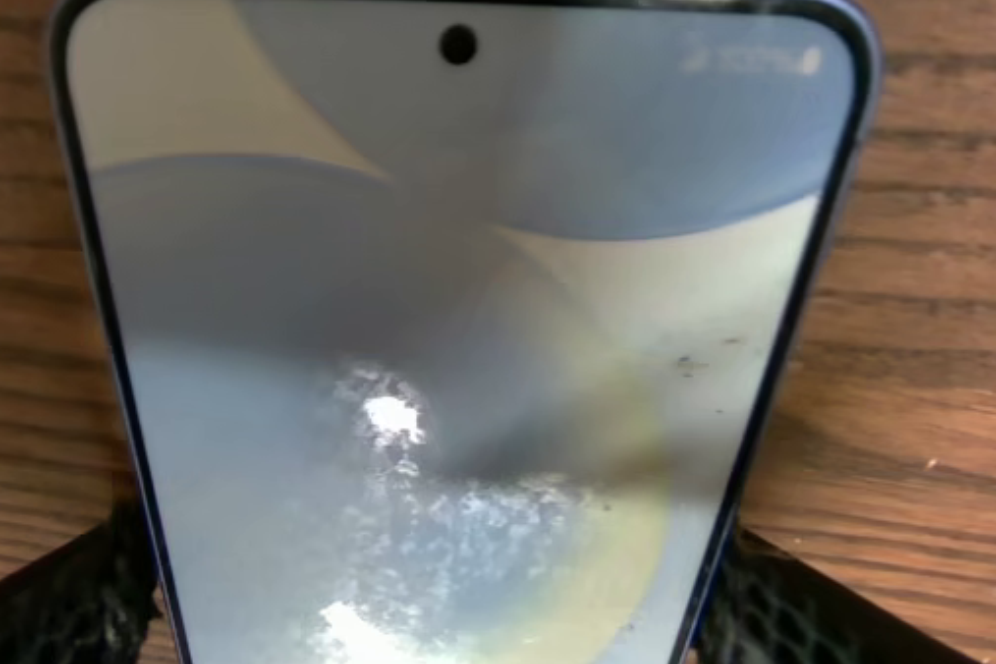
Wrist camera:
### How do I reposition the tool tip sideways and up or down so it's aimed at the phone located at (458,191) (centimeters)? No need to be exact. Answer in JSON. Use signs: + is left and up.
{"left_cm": 0, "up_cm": 6}

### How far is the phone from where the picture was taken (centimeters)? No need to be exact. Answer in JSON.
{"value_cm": 6}

